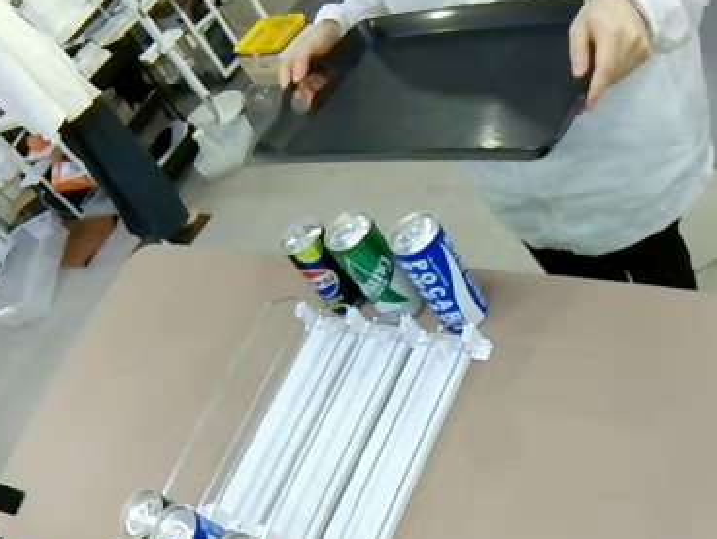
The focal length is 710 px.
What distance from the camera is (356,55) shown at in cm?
80.0

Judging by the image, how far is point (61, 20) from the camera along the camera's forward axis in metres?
2.658

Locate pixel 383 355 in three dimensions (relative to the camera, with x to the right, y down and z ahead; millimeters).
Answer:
(28, 95, 788)

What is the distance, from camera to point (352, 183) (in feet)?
8.158

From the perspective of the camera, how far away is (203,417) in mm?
882

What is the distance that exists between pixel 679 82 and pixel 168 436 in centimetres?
76.2

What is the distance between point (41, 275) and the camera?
309.2cm

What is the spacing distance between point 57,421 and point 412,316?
0.665m

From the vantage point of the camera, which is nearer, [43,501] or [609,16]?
[609,16]

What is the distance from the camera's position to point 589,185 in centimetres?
81.0

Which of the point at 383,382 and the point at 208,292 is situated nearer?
the point at 383,382

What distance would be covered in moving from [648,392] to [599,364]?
0.197ft

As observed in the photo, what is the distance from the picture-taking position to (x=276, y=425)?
2.660 feet

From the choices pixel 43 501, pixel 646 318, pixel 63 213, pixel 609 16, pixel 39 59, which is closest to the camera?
pixel 609 16

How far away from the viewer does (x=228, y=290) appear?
3.386ft

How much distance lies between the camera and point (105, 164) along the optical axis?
2348 millimetres

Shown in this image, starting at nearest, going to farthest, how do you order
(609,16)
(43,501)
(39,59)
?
1. (609,16)
2. (43,501)
3. (39,59)

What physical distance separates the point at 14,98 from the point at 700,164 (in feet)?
6.711

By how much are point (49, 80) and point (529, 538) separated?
206.9 cm

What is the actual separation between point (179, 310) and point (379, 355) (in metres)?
0.416

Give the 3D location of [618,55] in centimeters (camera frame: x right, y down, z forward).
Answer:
(19.8, -17.3, 51.5)

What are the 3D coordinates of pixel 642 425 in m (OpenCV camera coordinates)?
(0.246, 0.132, 0.570)
